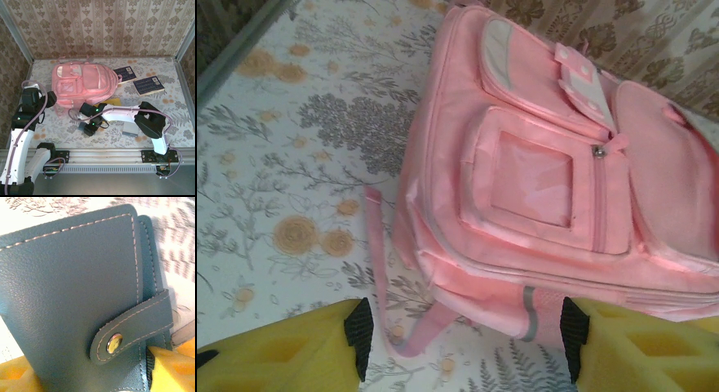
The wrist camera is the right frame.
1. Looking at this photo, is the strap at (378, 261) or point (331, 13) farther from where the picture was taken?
point (331, 13)
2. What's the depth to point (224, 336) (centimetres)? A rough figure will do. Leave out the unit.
26
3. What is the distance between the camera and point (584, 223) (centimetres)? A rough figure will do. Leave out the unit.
26
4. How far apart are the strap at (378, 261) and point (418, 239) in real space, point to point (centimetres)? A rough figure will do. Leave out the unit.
11
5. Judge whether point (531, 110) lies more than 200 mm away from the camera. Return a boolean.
true
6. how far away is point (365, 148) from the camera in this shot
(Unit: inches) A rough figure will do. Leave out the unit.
15
